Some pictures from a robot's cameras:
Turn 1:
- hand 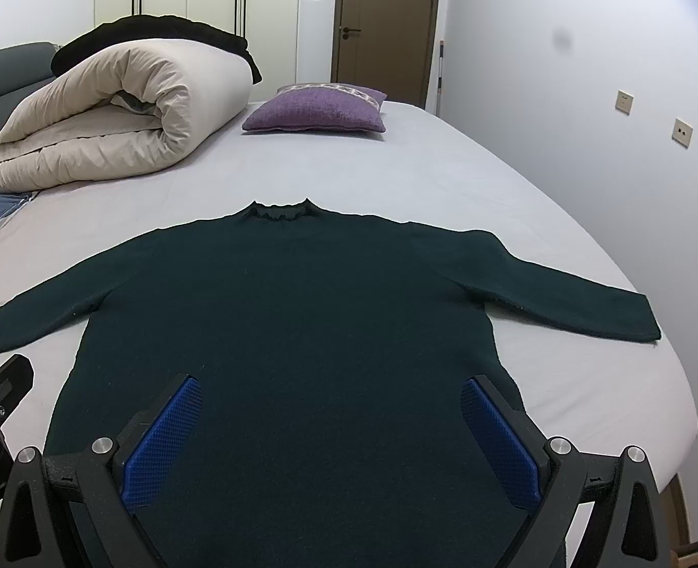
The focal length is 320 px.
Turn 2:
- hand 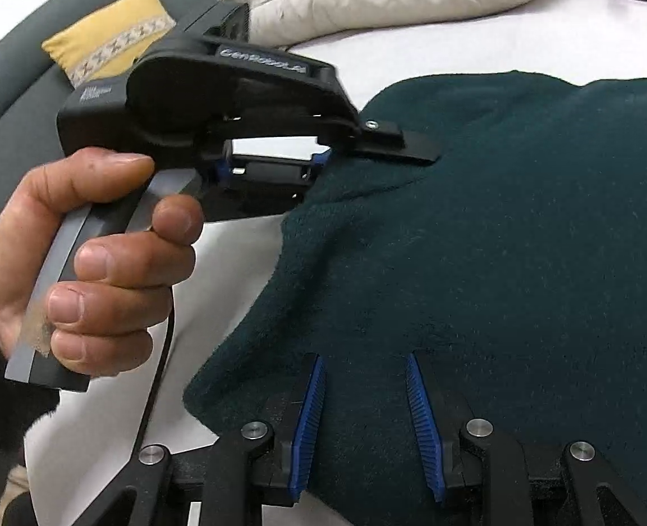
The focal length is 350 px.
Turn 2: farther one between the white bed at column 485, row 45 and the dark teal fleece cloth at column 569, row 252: The white bed
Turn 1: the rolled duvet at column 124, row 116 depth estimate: 23.5 in
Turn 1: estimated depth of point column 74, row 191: 25.2 in
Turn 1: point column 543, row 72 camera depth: 45.3 in
